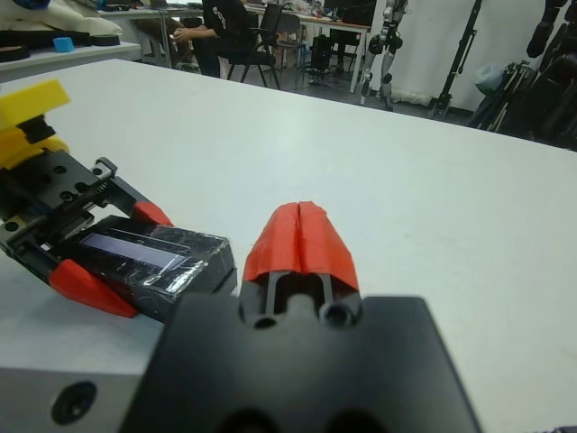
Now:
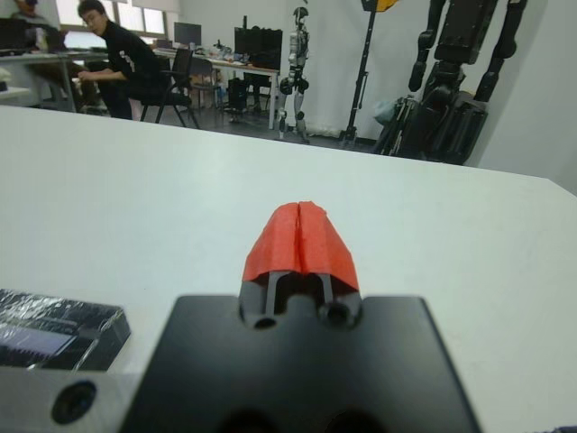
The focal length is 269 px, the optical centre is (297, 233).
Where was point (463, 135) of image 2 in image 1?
out of view
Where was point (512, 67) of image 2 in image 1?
out of view
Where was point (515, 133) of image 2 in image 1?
out of view
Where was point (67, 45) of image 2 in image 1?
[167, 1]
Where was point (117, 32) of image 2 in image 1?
out of view
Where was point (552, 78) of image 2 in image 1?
out of view
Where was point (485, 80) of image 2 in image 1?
out of view
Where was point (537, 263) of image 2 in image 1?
out of view
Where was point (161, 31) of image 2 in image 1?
out of view
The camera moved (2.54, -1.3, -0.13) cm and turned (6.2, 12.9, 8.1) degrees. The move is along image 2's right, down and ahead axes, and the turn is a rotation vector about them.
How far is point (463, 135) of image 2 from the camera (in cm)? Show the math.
In image 1: out of view, so can't triangulate
Depth ≈ 261.4 cm
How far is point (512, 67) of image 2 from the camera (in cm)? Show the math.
In image 1: out of view, so can't triangulate
Depth ≈ 217.8 cm
